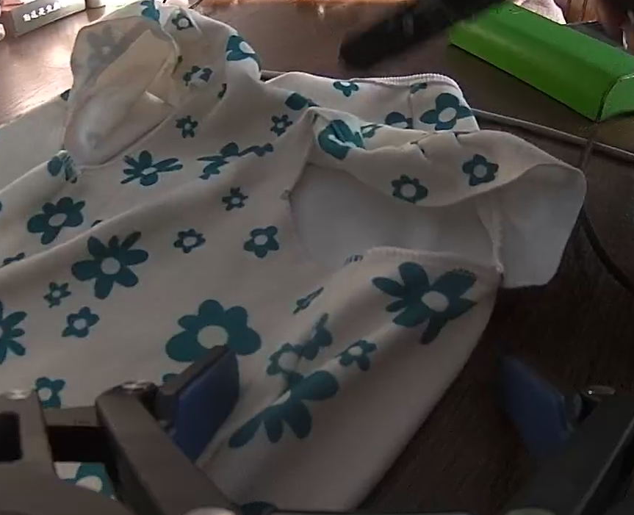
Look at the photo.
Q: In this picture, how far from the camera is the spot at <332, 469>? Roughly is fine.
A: ~5 inches.
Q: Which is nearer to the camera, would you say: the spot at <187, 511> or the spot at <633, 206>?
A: The spot at <187, 511>.
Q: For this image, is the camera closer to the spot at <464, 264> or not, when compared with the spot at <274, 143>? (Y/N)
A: Y.
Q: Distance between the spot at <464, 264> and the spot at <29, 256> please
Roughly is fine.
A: ~7 inches.
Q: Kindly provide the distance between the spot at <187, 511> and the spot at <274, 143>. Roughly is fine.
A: ~8 inches.
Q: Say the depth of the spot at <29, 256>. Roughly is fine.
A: ~8 inches.
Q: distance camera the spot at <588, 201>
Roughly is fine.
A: ~9 inches.
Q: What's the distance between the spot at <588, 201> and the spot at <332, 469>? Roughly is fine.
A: ~7 inches.
